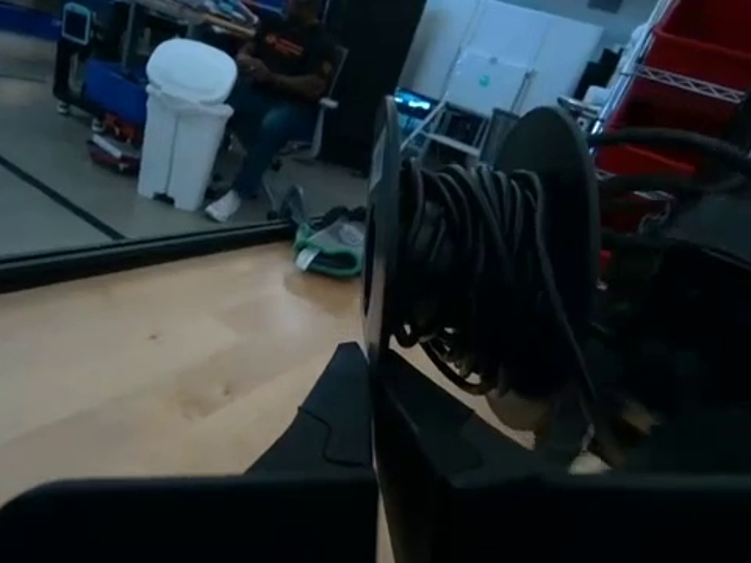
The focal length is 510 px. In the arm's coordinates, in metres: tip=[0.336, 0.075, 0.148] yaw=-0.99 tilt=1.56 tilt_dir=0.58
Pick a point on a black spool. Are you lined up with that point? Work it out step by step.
Black spool: pixel (498, 252)
Going straight down, the gripper lands at: (375, 373)
Gap right in the picture ≈ 0.016 m
Gap up in the picture ≈ 0.010 m
Picture right, in the arm's axes = (cos(yaw), sin(yaw)) = (cos(-0.99), sin(-0.99)) = (0.549, -0.836)
Picture up, in the arm's axes = (-sin(yaw), cos(yaw)) = (0.836, 0.549)
Move = gap right × picture right + gap up × picture up = 0.016 × (0.549, -0.836) + 0.010 × (0.836, 0.549) = (0.017, -0.008) m
New position = tip + move = (0.336, 0.075) + (0.017, -0.008) = (0.353, 0.067) m
Distance to move = √(0.017² + (-0.008)²) = 0.019 m
Lined up (within 0.02 m)? 0.019 < 0.02, so yes
